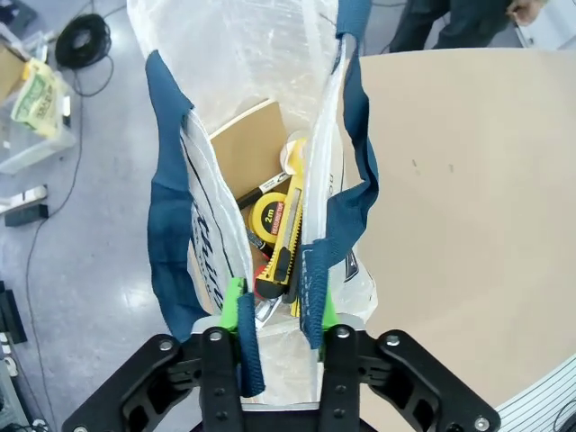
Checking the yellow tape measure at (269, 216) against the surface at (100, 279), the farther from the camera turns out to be the surface at (100, 279).
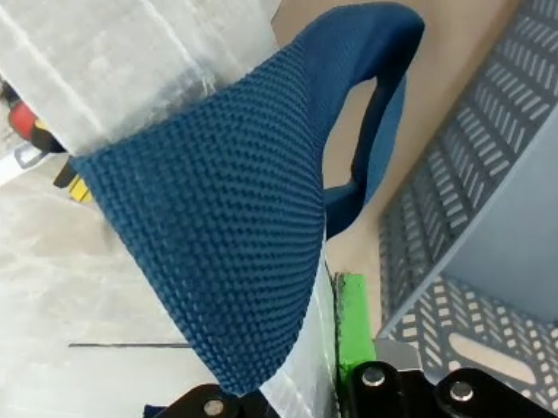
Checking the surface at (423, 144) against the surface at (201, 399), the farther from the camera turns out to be the surface at (423, 144).
